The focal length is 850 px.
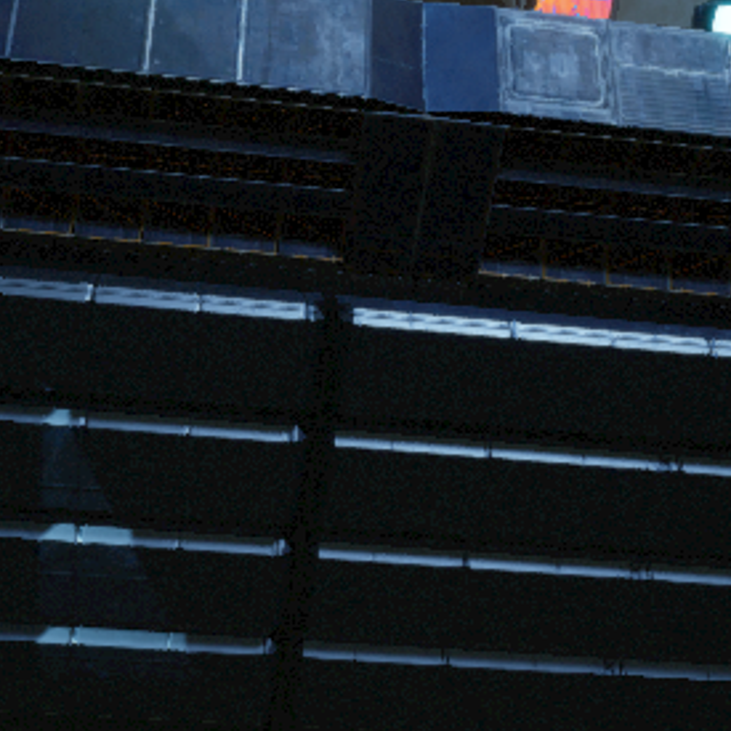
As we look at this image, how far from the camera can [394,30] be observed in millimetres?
6348

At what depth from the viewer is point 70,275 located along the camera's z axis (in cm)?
584

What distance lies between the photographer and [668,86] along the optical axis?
660 cm

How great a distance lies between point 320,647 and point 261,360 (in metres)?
2.55

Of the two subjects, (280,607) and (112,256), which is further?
(280,607)

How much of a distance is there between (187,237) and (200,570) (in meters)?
2.54

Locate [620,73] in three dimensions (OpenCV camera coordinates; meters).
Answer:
(1.84, -2.20, 6.54)

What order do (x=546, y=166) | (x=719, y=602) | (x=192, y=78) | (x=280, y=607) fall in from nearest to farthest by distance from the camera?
1. (x=192, y=78)
2. (x=546, y=166)
3. (x=280, y=607)
4. (x=719, y=602)

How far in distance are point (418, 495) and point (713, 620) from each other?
2760mm

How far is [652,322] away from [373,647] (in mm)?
3384

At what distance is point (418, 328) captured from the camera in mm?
6134

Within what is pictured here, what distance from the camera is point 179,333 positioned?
229 inches

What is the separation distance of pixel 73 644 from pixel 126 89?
426 cm

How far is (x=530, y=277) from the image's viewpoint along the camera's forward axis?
21.7 feet

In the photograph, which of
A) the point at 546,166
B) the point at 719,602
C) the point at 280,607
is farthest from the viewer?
the point at 719,602

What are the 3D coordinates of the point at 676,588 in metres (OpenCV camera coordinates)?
(2.40, 1.75, 7.32)

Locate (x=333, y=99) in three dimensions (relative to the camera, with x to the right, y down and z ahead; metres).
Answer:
(-0.26, -1.90, 5.97)

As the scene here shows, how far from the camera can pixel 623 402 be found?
6.63 metres

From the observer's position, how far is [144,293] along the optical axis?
5.74 metres

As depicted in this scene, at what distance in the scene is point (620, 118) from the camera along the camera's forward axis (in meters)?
6.42

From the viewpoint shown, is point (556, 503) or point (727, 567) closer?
point (556, 503)

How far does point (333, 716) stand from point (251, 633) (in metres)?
1.00

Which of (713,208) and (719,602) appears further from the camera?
(719,602)
